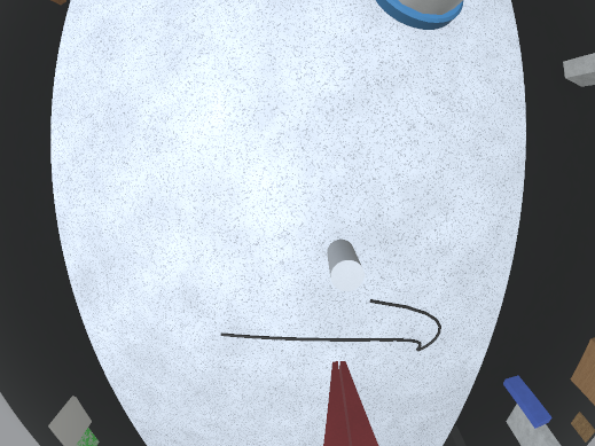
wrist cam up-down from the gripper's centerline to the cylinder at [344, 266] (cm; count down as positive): -1.2
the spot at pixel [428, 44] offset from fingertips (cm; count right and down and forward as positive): +9.7, -20.5, +14.5
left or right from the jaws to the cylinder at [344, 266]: right
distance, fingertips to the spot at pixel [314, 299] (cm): 15.4
